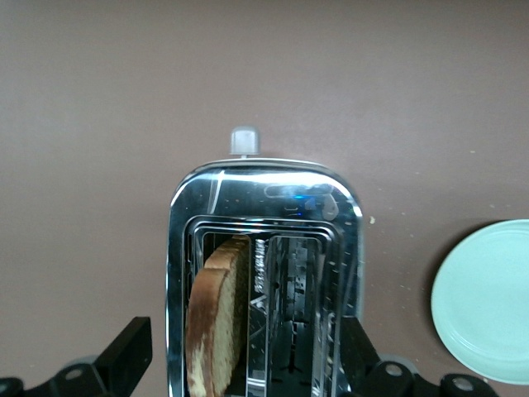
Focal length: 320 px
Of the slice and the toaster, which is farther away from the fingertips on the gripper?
toaster
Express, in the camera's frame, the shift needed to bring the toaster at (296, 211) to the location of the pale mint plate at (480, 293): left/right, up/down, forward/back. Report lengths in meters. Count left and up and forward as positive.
(-0.242, -0.106, 0.160)
